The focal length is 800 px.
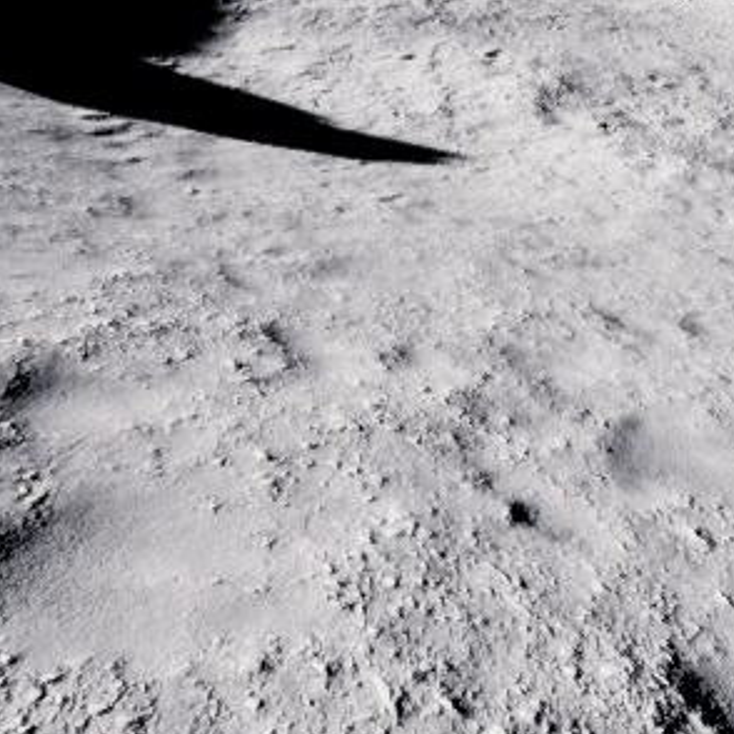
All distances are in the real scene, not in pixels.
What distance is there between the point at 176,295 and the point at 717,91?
80.5 feet

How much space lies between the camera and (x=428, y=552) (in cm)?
415

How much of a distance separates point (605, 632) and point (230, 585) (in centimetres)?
176

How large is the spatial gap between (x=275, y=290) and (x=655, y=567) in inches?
180

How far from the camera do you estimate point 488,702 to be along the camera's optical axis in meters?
3.29

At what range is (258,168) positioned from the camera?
43.6 ft

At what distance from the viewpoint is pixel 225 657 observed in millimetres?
3180

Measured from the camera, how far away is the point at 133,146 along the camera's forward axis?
13135mm

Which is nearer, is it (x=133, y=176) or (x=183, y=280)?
(x=183, y=280)

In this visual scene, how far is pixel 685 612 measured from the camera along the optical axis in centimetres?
419

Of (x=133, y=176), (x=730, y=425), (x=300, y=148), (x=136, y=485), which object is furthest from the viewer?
(x=300, y=148)

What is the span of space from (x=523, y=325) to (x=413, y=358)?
5.92ft

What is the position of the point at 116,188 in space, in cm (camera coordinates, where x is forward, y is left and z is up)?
(1034, 330, 238)

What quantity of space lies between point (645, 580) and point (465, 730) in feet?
5.53

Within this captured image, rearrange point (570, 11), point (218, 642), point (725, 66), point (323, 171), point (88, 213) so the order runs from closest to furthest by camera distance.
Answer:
point (218, 642)
point (88, 213)
point (323, 171)
point (725, 66)
point (570, 11)

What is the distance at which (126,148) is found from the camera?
42.3 ft

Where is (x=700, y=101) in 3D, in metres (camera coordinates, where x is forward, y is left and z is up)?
(24.37, -10.49, 8.43)

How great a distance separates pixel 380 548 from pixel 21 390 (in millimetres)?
2360

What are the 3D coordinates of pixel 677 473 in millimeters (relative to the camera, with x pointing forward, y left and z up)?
(5634, -2158, -710)

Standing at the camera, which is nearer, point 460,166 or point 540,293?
point 540,293

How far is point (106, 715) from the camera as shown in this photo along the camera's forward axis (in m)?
2.82

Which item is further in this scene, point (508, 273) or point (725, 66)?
point (725, 66)

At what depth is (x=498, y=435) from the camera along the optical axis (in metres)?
5.73
